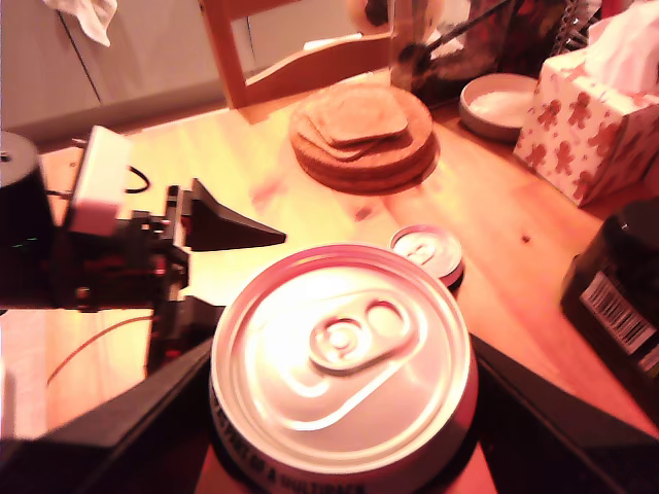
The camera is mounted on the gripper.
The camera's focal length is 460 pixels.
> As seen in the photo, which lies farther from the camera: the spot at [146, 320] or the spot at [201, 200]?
spot at [146, 320]
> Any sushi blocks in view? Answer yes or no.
no
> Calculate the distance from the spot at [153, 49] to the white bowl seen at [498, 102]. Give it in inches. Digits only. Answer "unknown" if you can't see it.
57.8
